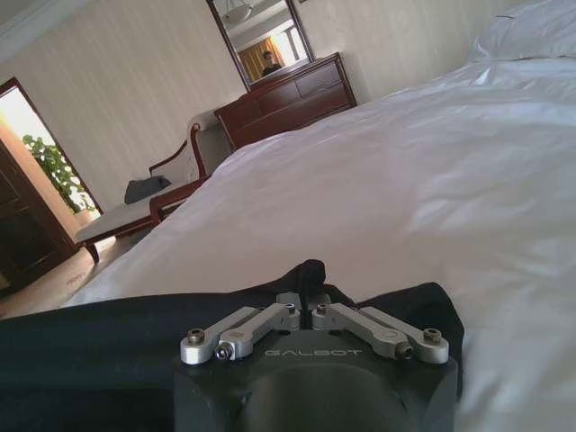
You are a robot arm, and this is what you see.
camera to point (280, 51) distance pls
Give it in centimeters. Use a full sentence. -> The distance from the camera to point (280, 51) is 317.6 cm.
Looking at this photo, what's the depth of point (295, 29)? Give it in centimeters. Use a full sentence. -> From the lens, point (295, 29) is about 308.1 cm away.
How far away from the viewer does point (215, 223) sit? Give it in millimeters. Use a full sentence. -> The z-distance from the camera to point (215, 223) is 715 mm.
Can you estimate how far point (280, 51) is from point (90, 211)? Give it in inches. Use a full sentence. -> Measured in 3D, the distance from point (90, 211) to point (280, 51) is 144.0 in.
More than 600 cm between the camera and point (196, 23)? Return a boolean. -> false
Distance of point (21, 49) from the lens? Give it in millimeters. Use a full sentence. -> Along the camera's viewing axis, point (21, 49) is 3622 mm out.
